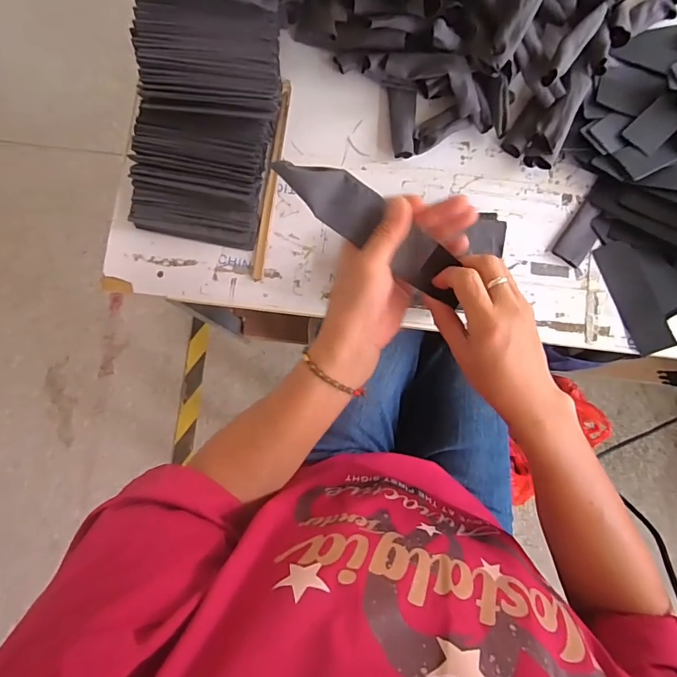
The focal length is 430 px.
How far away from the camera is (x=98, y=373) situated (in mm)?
1300

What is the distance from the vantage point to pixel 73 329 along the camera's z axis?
1.296 metres

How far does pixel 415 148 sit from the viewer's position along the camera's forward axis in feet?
1.860

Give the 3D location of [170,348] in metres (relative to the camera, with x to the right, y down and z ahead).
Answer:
(-0.513, 0.032, 1.312)

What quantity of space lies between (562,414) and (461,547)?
0.133 meters

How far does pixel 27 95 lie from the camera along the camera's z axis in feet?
5.236

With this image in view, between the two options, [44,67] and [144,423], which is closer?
[144,423]

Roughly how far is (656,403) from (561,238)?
1.062 metres

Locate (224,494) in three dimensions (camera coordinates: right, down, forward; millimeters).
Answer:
(-97, 132, 363)

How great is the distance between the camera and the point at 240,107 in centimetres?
49.7

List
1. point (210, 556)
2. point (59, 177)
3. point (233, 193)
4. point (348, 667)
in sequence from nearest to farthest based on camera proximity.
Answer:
point (348, 667) → point (210, 556) → point (233, 193) → point (59, 177)

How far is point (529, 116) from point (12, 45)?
1.992 m

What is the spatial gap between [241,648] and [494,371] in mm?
245

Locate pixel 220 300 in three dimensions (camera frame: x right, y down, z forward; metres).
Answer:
(-0.150, -0.048, 0.544)

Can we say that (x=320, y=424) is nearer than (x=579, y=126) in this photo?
Yes

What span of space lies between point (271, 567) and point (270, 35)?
1.758 feet

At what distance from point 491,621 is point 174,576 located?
201mm

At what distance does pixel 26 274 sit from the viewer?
51.71 inches

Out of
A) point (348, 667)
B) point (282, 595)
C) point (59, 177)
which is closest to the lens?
point (348, 667)

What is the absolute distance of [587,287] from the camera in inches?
22.12

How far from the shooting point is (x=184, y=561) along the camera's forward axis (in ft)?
0.914

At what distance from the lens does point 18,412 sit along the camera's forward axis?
4.211ft

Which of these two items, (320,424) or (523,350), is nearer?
(523,350)
